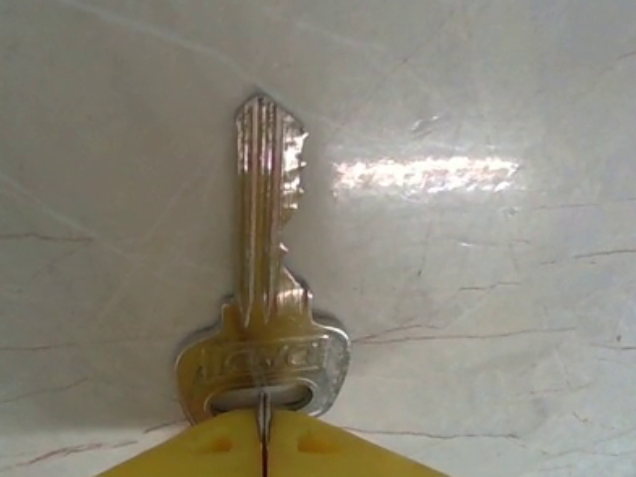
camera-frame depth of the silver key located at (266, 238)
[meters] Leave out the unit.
0.078
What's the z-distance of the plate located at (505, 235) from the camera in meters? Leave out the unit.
Not in this picture.
